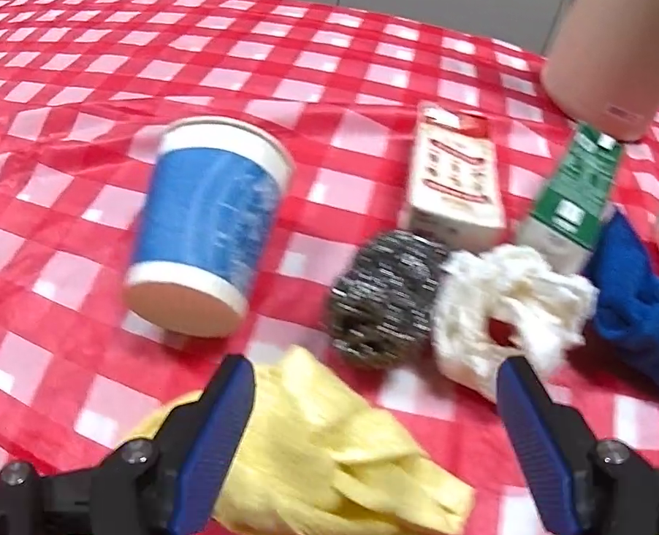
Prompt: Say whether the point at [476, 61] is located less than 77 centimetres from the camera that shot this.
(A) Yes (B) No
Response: (A) Yes

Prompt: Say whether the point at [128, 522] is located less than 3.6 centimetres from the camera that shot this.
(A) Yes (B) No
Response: (B) No

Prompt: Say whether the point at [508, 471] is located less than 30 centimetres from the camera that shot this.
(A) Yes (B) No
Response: (A) Yes

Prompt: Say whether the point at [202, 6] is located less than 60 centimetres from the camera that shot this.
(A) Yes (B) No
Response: (A) Yes

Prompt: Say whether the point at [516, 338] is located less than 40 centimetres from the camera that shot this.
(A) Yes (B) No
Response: (A) Yes

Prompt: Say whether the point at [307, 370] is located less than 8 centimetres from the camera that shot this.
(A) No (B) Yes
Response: (A) No

